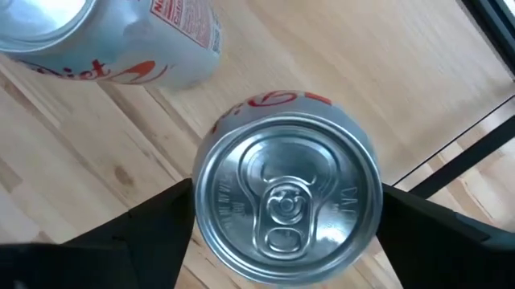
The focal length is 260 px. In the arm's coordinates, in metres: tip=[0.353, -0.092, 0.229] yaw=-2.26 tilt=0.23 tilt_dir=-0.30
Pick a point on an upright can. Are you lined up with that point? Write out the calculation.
Upright can: pixel (287, 193)
Going straight down, the gripper lands at: (287, 189)
Gap right in the picture ~ 0.000 m
Gap up in the picture ~ 0.005 m
Picture right, in the arm's axes = (cos(yaw), sin(yaw)) = (cos(-2.26), sin(-2.26)) = (-0.636, -0.772)
Picture up, in the arm's axes = (-sin(yaw), cos(yaw)) = (0.772, -0.636)
Move = gap right * picture right + gap up * picture up = 0.000 * (-0.636, -0.772) + 0.005 * (0.772, -0.636) = (0.004, -0.003) m
New position = tip + move = (0.353, -0.092) + (0.004, -0.003) = (0.357, -0.095) m
Distance to move = sqrt(0.004**2 + (-0.003)**2) = 0.005 m
Lined up (within 0.02 m)? 0.005 < 0.02, so yes
